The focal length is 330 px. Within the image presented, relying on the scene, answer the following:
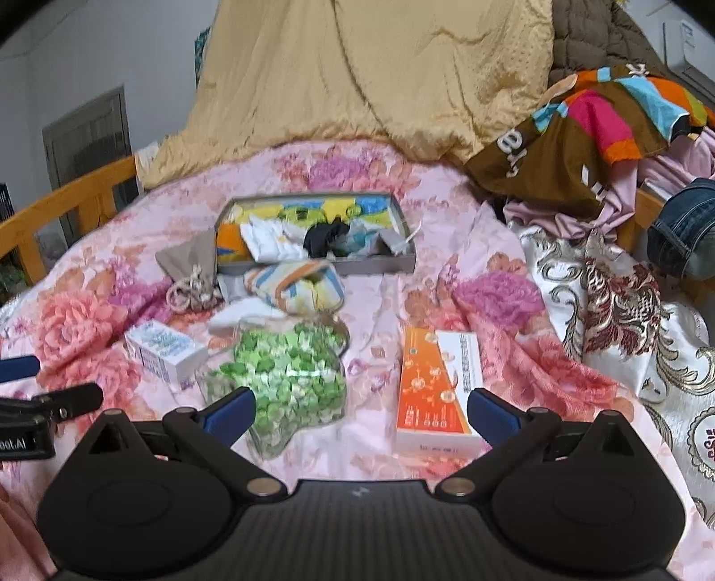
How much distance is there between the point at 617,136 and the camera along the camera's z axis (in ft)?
1.179

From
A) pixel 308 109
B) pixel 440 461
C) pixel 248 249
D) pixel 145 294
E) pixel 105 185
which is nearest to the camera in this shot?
pixel 440 461

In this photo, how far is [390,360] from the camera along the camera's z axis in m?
0.353

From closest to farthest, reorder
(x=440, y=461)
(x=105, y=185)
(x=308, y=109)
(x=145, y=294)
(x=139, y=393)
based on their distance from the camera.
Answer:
(x=440, y=461) < (x=139, y=393) < (x=145, y=294) < (x=105, y=185) < (x=308, y=109)

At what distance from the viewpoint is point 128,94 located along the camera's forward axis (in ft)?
3.493

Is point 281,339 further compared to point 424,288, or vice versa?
point 424,288

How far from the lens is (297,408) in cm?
28.1

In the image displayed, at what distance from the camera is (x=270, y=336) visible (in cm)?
34.0

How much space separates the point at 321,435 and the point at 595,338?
0.978ft

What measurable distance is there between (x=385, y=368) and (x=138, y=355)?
0.970 feet

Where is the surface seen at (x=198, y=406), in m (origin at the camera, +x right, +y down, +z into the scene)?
(-0.163, 0.095, 0.294)

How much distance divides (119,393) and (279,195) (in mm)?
520

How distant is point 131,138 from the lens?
120.7 centimetres

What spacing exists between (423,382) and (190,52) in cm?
157.3

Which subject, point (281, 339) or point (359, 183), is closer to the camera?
point (281, 339)

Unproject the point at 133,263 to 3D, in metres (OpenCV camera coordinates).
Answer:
(-0.357, -0.073, 0.427)

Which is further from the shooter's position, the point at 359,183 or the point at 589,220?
the point at 359,183

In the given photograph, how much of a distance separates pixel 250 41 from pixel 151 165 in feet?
2.037

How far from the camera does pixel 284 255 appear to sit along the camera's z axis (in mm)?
450

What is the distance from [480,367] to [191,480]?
289 millimetres

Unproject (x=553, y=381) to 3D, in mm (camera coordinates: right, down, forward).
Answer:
(178, 66, 268)

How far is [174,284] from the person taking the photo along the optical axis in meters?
0.442

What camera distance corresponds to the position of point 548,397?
260 mm
